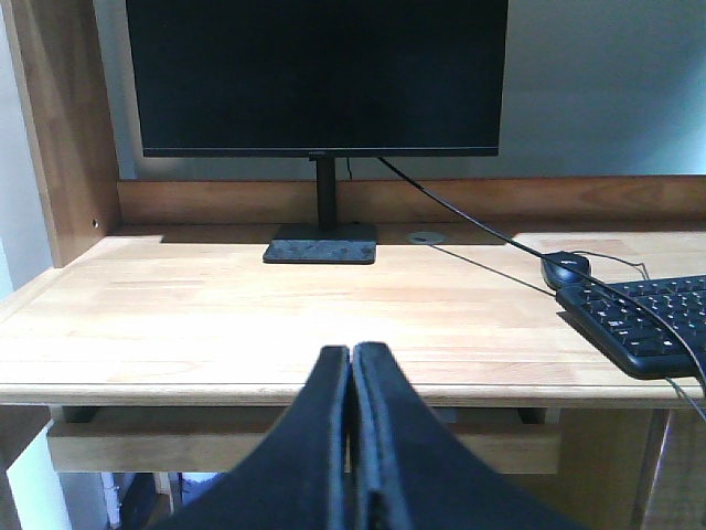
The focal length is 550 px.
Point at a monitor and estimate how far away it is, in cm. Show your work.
Pixel: (316, 73)
Edges: (139, 118), (500, 118)
Span in pixels = 500 - 139 = 361 px
True span ≈ 52.9 cm
Depth = focal length · true span / span in pixels = 550 · 52.9 / 361 = 80.6 cm
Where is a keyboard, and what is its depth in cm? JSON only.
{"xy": [651, 325], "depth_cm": 57.5}
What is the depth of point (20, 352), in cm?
59.1
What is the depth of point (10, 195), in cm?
80.0
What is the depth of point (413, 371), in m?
0.55
